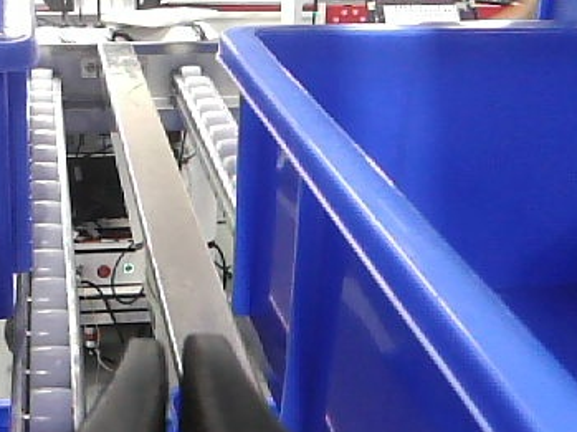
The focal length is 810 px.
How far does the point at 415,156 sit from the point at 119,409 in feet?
1.320

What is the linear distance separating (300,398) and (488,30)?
229 millimetres

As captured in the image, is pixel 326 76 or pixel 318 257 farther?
pixel 326 76

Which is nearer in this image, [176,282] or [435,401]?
[435,401]

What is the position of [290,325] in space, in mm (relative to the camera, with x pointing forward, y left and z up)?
(353, 0, -47)

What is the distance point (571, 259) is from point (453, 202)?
0.319 feet

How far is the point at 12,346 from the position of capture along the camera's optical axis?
0.473 m

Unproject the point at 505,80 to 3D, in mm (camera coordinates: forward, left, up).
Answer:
(476, -120, 76)

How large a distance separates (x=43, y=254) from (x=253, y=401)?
0.494m

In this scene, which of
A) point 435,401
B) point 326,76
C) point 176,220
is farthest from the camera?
point 176,220

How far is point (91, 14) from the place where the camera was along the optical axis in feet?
6.493

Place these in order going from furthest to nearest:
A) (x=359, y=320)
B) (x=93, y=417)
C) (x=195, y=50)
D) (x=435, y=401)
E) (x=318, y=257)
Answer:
(x=195, y=50) > (x=318, y=257) > (x=359, y=320) > (x=435, y=401) > (x=93, y=417)

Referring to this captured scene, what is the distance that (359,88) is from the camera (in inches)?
17.70

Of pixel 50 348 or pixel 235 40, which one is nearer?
pixel 235 40

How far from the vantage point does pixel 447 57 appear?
1.506 ft

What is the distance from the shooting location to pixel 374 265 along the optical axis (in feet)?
0.766

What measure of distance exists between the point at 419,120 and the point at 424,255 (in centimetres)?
25.8

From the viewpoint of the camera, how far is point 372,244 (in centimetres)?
23.6

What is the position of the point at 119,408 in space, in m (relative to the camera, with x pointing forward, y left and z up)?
(0.092, 0.019, -0.022)

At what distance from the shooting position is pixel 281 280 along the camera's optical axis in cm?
40.6

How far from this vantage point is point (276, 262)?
1.371ft

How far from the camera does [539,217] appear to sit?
526mm

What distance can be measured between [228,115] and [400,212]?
61.6cm
